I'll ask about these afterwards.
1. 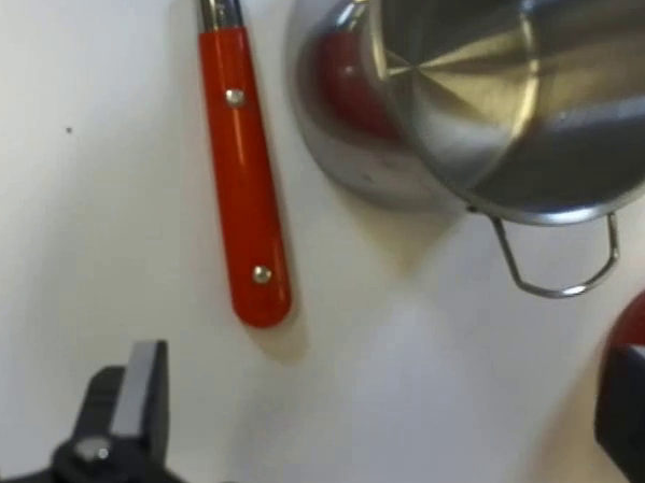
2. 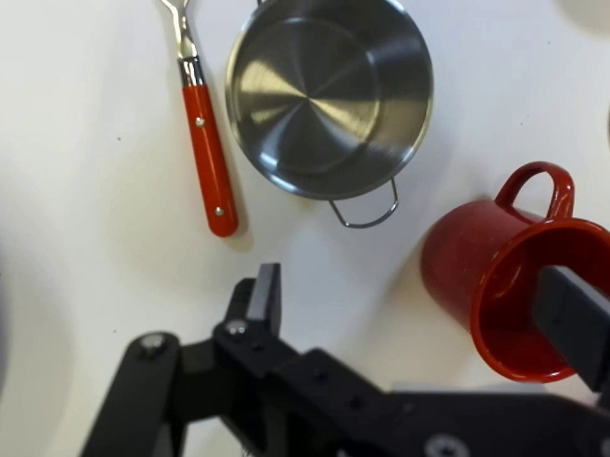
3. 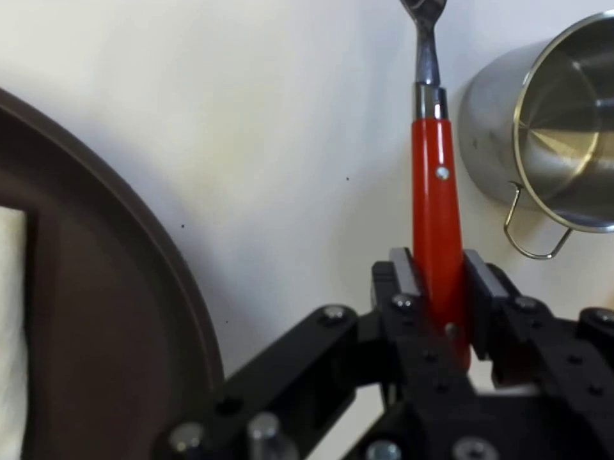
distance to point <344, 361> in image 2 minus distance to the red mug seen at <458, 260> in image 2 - 7 centimetres.
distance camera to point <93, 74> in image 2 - 25 centimetres.
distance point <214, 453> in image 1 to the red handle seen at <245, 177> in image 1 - 8 centimetres.
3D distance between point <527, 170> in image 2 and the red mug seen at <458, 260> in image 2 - 7 centimetres.
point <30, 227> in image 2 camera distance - 27 centimetres.
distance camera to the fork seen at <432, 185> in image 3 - 16 centimetres.
